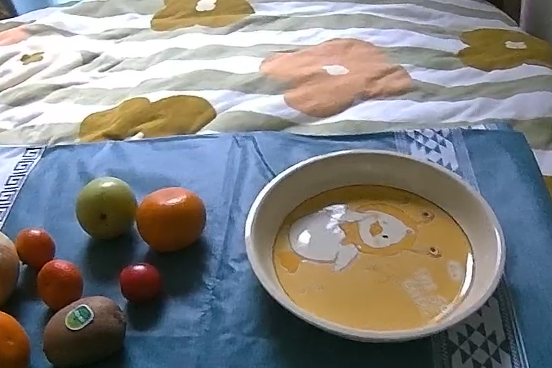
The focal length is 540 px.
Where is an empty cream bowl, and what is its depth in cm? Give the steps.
Location: (486, 234)
Edge pixels: (245, 246), (504, 246)
Size in pixels = 504 - 245 = 259 px
Real size: about 19.8 cm
Depth = focal length * real size / size in pixels = 540 * 19.8 / 259 = 41.3 cm
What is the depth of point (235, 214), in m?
0.468
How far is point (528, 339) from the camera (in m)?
0.367
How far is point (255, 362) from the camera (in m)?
0.368
